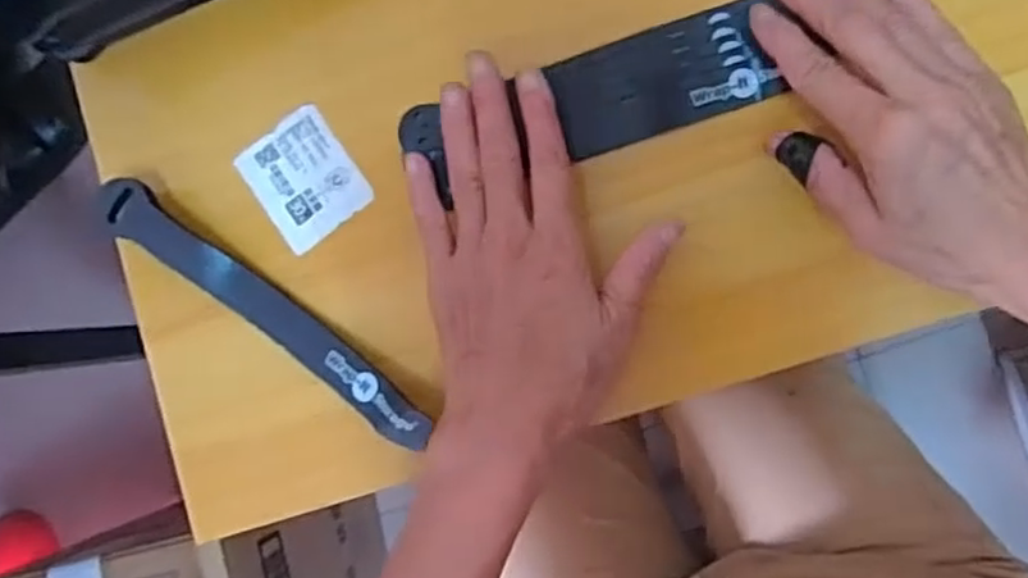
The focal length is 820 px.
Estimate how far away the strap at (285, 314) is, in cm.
38.5
